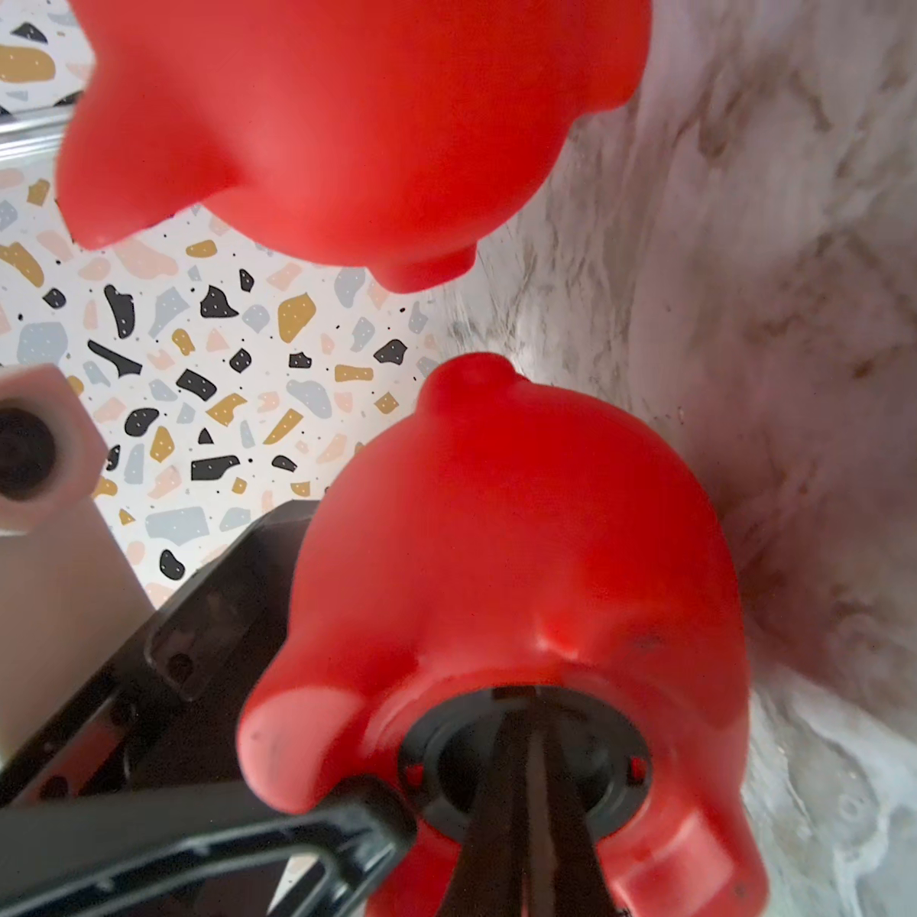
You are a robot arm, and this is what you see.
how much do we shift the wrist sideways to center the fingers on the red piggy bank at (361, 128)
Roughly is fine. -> 0.03 m left.
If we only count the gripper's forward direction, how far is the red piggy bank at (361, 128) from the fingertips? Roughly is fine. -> 0.03 m.
